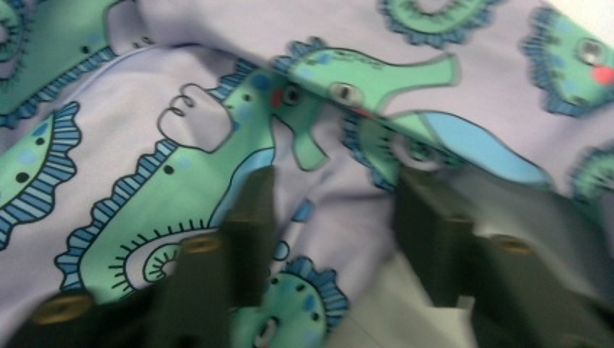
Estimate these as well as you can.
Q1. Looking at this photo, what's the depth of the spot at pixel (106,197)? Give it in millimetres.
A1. 81 mm.

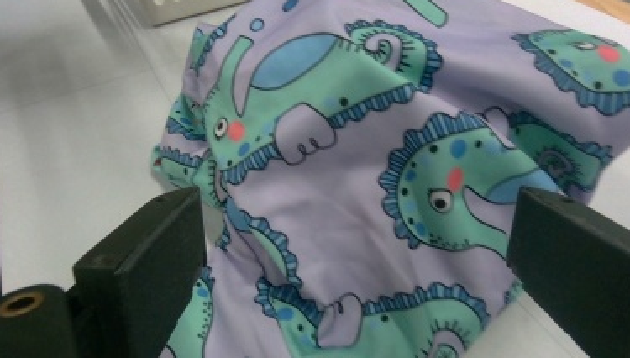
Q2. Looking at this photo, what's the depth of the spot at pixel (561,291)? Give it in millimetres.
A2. 74 mm.

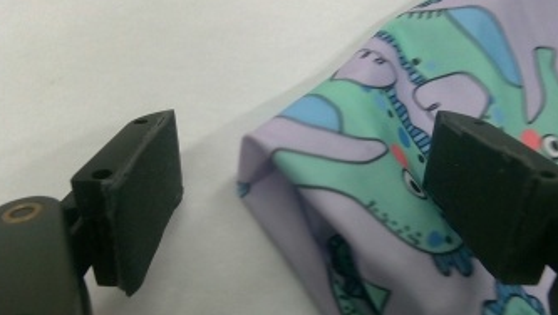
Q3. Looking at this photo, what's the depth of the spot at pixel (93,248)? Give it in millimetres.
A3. 69 mm.

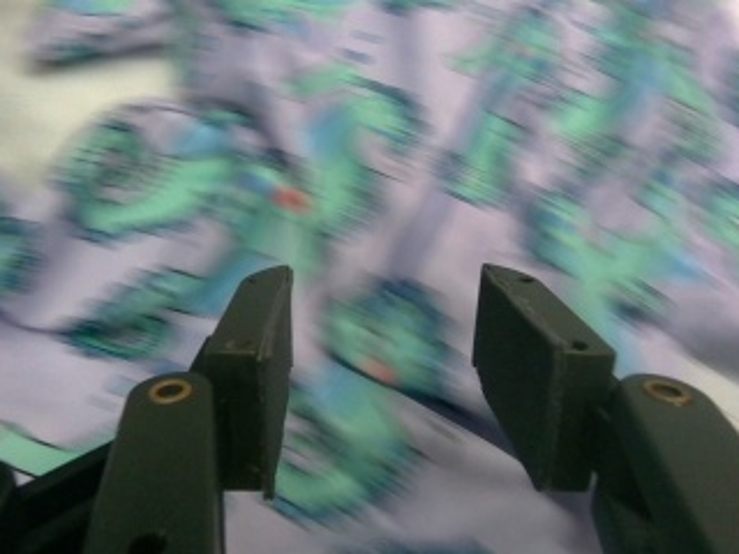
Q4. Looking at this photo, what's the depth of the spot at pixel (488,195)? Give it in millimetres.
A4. 210 mm.

